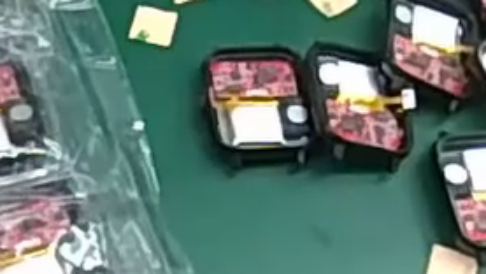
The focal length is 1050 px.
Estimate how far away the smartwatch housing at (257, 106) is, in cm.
36.9
